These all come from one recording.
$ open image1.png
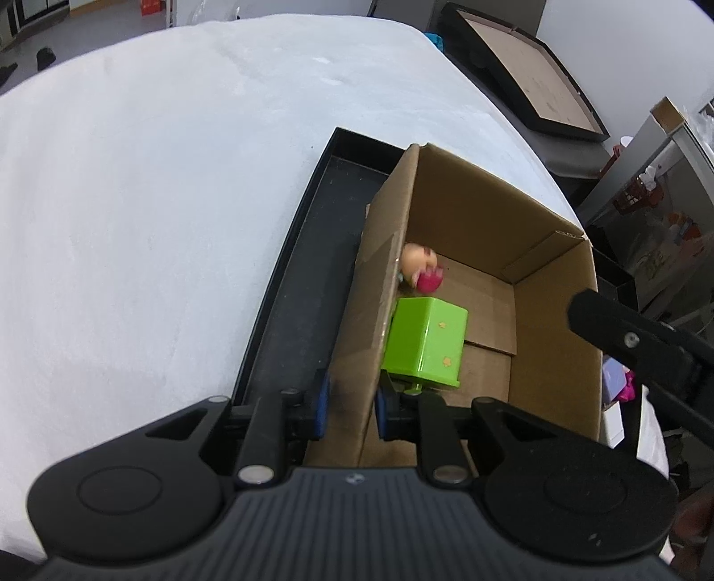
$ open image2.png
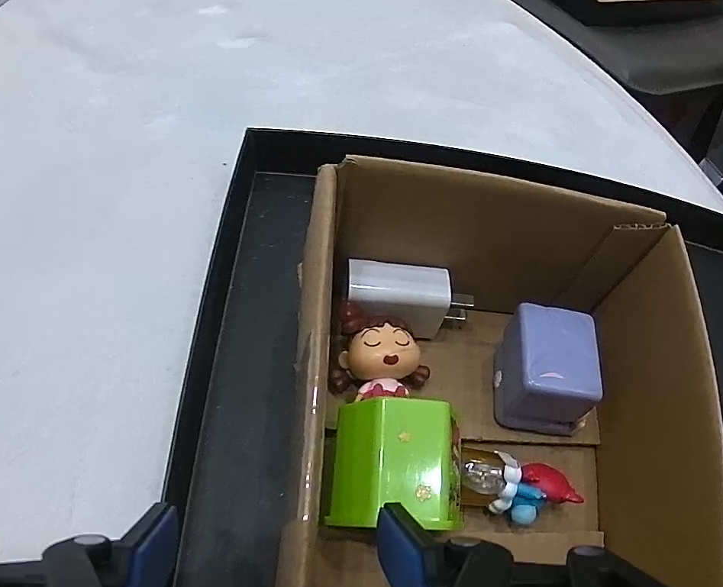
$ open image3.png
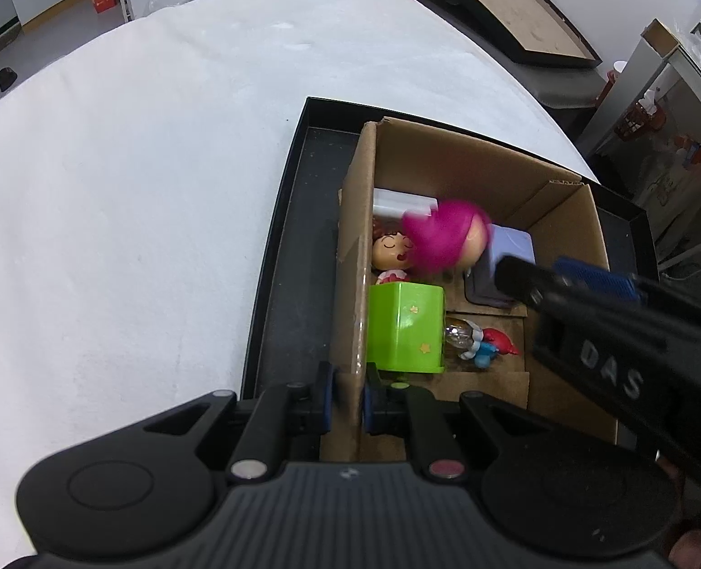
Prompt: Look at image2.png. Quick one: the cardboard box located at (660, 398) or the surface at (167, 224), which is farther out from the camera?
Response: the surface at (167, 224)

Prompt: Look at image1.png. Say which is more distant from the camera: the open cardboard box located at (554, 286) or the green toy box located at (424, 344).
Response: the open cardboard box

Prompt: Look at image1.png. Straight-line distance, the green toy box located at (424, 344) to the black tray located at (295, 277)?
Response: approximately 10.5 cm

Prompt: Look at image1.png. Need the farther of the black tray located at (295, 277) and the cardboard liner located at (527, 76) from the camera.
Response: the cardboard liner

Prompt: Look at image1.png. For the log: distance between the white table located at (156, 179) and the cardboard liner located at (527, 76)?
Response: approximately 72.4 cm

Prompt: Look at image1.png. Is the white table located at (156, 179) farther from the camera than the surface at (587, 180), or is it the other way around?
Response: the surface at (587, 180)

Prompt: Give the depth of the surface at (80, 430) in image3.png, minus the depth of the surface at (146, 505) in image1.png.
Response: 12.2 cm

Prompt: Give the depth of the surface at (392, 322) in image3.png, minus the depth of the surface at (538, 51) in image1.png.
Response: -44.7 cm

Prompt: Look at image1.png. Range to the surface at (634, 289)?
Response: approximately 30.9 cm

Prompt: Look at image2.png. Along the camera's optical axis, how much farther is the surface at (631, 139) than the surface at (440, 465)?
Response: approximately 18.8 cm

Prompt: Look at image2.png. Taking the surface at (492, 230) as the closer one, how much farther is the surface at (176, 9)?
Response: approximately 18.8 cm

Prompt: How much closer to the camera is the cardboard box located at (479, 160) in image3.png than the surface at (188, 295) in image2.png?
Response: 10.1 cm

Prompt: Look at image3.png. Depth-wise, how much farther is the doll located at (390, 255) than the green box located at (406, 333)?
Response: approximately 3.1 cm

